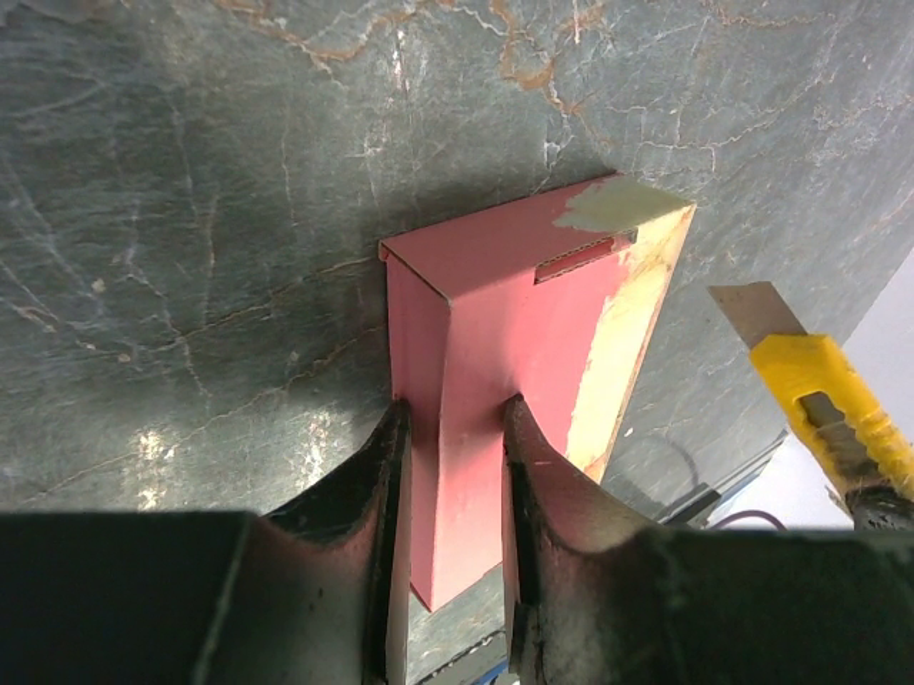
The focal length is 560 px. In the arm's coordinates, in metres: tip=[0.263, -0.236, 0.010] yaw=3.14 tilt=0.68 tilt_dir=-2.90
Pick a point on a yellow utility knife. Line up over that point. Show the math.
Yellow utility knife: pixel (839, 420)
Going straight down, the gripper lands at: (457, 416)
Gap right in the picture: about 0.074 m
Gap up in the picture: about 0.004 m
Picture right, in the arm's axes = (cos(yaw), sin(yaw)) = (cos(3.14), sin(3.14)) = (-1.000, 0.002)
Picture up, in the arm's axes = (-sin(yaw), cos(yaw)) = (-0.002, -1.000)
Move = gap right * picture right + gap up * picture up = 0.074 * (-1.000, 0.002) + 0.004 * (-0.002, -1.000) = (-0.074, -0.004) m
New position = tip + move = (0.263, -0.236) + (-0.074, -0.004) = (0.189, -0.240) m
Length of the move = sqrt((-0.074)^2 + (-0.004)^2) = 0.074 m
Lined up to begin with (within 0.02 m)? 0.074 >= 0.02, so no
